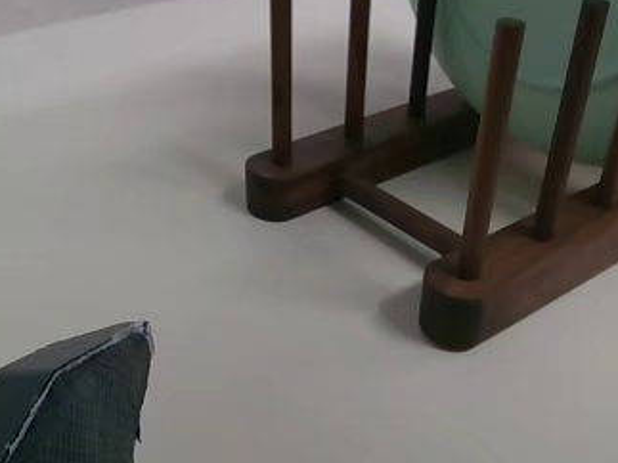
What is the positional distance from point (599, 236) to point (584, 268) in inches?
0.49

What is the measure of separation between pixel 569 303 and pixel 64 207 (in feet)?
0.614

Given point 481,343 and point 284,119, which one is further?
point 284,119

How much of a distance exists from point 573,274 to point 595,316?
0.017 meters

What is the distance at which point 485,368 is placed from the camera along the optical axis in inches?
8.84

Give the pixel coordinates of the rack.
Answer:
(498, 243)

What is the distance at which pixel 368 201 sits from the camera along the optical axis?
0.288m

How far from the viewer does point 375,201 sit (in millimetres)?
286

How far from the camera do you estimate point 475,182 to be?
217 mm

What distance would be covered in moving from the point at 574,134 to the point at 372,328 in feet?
0.287

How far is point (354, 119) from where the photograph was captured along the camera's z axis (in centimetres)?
31.2

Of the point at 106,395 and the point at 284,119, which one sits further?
the point at 284,119

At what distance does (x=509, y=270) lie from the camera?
0.236m

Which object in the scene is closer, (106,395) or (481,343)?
(106,395)

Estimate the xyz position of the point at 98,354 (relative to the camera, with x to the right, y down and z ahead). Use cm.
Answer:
(-2.4, 1.4, 8.6)

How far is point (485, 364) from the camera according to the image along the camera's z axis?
0.742ft

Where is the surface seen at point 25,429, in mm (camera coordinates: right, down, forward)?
(-25, 18, 67)

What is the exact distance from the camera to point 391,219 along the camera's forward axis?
28.0 cm
